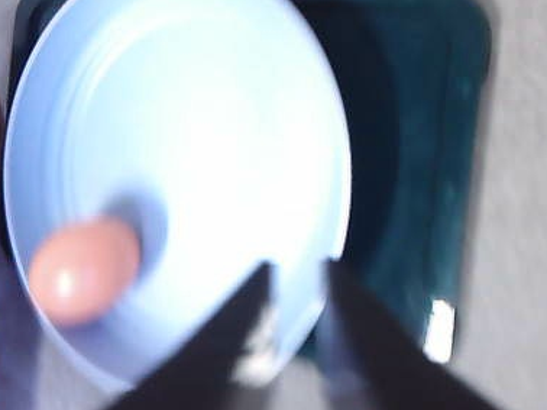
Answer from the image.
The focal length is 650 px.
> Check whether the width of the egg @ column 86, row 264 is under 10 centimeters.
Yes.
